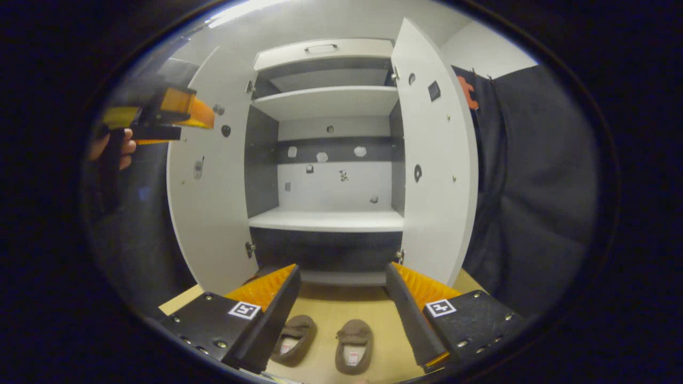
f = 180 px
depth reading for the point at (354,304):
18.9 inches
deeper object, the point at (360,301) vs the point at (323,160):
the point at (323,160)
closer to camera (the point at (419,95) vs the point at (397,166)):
the point at (419,95)
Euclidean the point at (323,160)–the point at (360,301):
25.4 inches
